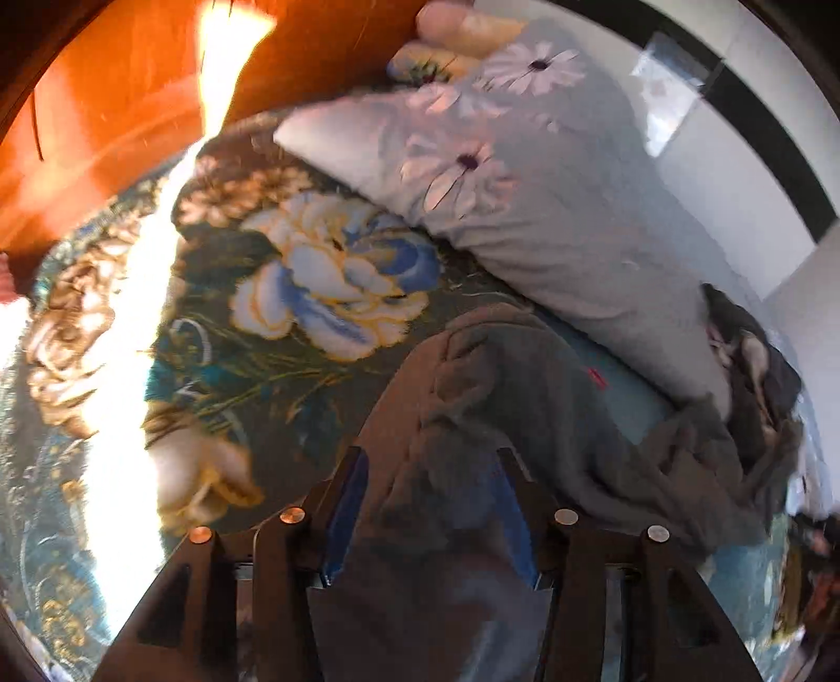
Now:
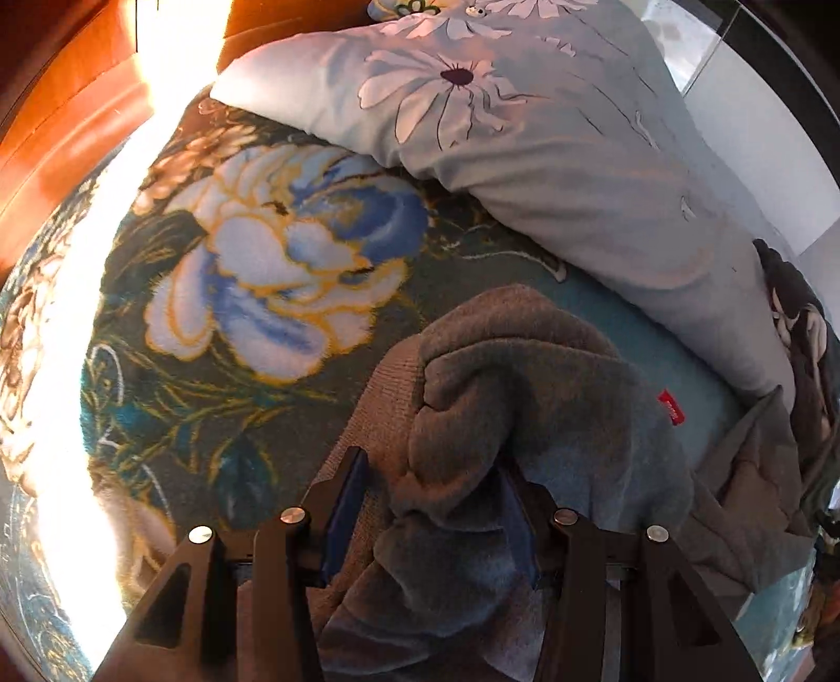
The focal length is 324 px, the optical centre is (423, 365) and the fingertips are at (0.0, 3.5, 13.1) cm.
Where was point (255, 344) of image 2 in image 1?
[325, 334]
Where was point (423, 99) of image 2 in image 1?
[446, 183]
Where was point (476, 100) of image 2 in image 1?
[480, 184]
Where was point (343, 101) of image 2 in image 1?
[388, 173]
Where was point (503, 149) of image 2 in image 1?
[494, 223]
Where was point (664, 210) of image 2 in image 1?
[607, 263]
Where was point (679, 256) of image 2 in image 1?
[612, 295]
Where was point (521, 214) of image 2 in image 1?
[503, 267]
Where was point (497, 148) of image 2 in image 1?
[491, 222]
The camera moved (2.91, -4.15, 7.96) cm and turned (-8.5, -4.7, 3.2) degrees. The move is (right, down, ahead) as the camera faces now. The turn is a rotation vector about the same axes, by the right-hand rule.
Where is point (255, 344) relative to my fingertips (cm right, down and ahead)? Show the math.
Same point in image 1: (325, 334)
Lens distortion: too large to triangulate
Depth ≈ 14.3 cm
Right of the camera ≈ -8.2 cm
Down from the camera ≈ -1.1 cm
Offset = (right, down, depth) − fingertips = (-8.2, -1.1, 14.3) − (0.0, 3.5, 13.1) = (-8.2, -4.6, 1.2) cm
Between the fingers? no
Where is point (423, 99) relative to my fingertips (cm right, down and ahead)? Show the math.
Same point in image 1: (446, 183)
Lens distortion: significant, but it mostly cancels in the depth
Without the rotation = (446, 183) rotated by (8.5, 4.7, -3.2) degrees = (464, 110)
Parallax in x = 464 − 423 = 41 px
Pixels from centre = 464 − 423 = 41 px
Depth = (focal length × move right − pixels from centre × move ahead) ÷ parallax = (324 × 2.91 − 41 × 7.96) ÷ 41 = (942.84 − 326.36) ÷ 41 = 616.48 ÷ 41 = 15.0 cm
Right of the camera ≈ 0.0 cm
Down from the camera ≈ -16.5 cm
Offset = (right, down, depth) − fingertips = (0.0, -16.5, 15.0) − (0.0, 3.5, 13.1) = (0.0, -20.0, 1.9) cm
Between the fingers? no
